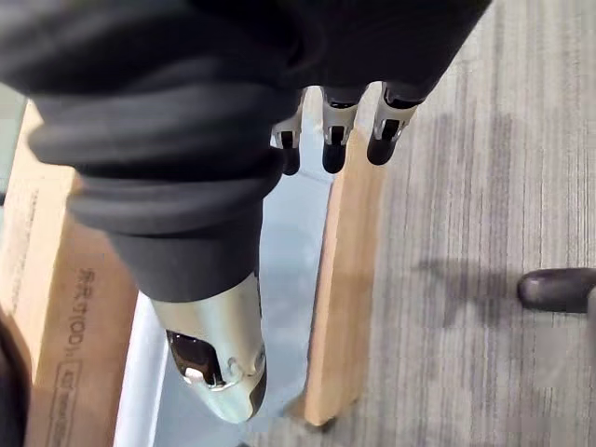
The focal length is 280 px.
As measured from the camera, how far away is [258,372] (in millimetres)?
78

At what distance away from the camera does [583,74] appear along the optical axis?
1.543 feet

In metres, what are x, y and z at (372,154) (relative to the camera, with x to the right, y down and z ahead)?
(0.049, -0.047, 0.170)

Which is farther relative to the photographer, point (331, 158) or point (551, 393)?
point (551, 393)

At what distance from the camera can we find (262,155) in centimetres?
5.6

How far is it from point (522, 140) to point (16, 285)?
0.74m

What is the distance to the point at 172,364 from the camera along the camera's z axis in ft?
0.76

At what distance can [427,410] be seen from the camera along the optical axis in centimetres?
52.7

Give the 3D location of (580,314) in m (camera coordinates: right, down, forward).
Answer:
(0.451, 0.128, 0.432)

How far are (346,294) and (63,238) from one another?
1.467 ft

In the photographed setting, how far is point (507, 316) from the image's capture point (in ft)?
1.59

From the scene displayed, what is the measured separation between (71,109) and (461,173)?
2.097ft

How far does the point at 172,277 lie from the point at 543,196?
0.63 m

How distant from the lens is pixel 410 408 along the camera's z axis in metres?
0.54

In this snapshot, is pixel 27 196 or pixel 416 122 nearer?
pixel 27 196

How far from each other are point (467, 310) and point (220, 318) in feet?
1.90

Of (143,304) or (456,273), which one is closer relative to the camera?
(143,304)

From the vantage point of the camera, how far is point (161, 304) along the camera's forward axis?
0.06m

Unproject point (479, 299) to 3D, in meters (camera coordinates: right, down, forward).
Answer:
(0.339, 0.121, 0.510)

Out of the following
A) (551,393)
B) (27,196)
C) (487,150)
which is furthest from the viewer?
(487,150)

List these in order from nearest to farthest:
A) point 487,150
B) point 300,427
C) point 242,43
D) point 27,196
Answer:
point 242,43 < point 27,196 < point 487,150 < point 300,427

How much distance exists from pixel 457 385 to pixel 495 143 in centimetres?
45.1

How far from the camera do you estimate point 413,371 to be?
0.55 m
